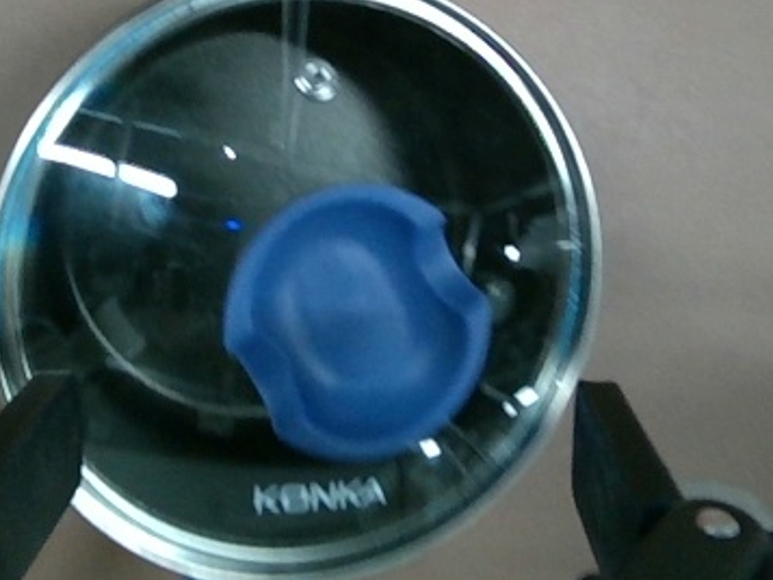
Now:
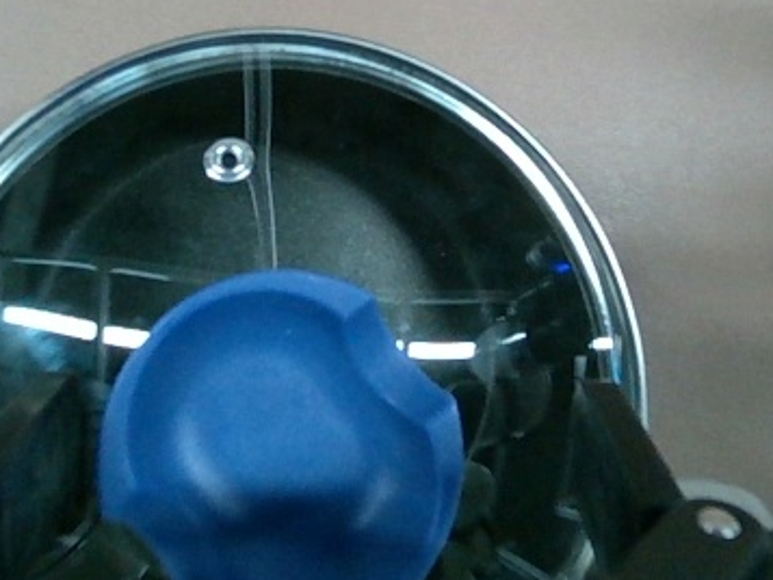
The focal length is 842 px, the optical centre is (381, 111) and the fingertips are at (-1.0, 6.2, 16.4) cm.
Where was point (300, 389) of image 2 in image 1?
[374, 277]
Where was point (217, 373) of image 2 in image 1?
[315, 255]
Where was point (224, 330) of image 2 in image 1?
[326, 224]
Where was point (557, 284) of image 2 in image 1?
[533, 209]
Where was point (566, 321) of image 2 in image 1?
[535, 237]
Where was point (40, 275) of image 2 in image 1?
[120, 135]
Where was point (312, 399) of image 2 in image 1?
[382, 285]
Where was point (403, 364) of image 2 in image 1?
[452, 268]
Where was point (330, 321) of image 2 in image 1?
[404, 228]
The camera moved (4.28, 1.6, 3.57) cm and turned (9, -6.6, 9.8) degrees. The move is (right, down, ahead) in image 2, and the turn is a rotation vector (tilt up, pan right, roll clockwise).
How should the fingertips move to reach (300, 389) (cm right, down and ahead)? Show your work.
Same point in image 1: (374, 277)
Lens distortion: small
With the camera's turn undone = (374, 277) rotated by (-9, 6.6, -9.8) degrees = (515, 412)
Parallax in x = 515 - 300 = 215 px
Pixels from centre = 515 - 381 = 134 px
Depth = (focal length · move right - pixels from centre · move ahead) / parallax = (842 · 4.28 - 134 · 3.57) / 215 = (3603.76 - 478.38) / 215 = 3125.38 / 215 = 14.5 cm
Right of the camera = (x - centre x) · depth / focal length = (300 - 381) · 14.5 / 842 = -1.4 cm
Down from the camera = (y - centre y) · depth / focal length = (389 - 111) · 14.5 / 842 = 4.8 cm
Offset = (right, down, depth) - fingertips = (-1.4, 4.8, 14.5) - (-1.0, 6.2, 16.4) = (-0.4, -1.4, -1.9) cm
Would the fingertips close on that exact spot? maybe
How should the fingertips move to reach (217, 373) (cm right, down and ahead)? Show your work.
Same point in image 1: (315, 255)
Lens distortion: small
With the camera's turn undone = (315, 255) rotated by (-9, 6.6, -9.8) degrees = (449, 397)
Parallax in x = 449 - 217 = 232 px
Pixels from centre = 449 - 381 = 68 px
Depth = (focal length · move right - pixels from centre · move ahead) / parallax = (842 · 4.28 - 68 · 3.57) / 232 = (3603.76 - 242.76) / 232 = 3361 / 232 = 14.5 cm
Right of the camera = (x - centre x) · depth / focal length = (217 - 381) · 14.5 / 842 = -2.8 cm
Down from the camera = (y - centre y) · depth / focal length = (373 - 111) · 14.5 / 842 = 4.5 cm
Offset = (right, down, depth) - fingertips = (-2.8, 4.5, 14.5) - (-1.0, 6.2, 16.4) = (-1.8, -1.7, -1.9) cm
Would the fingertips close on that exact spot? no
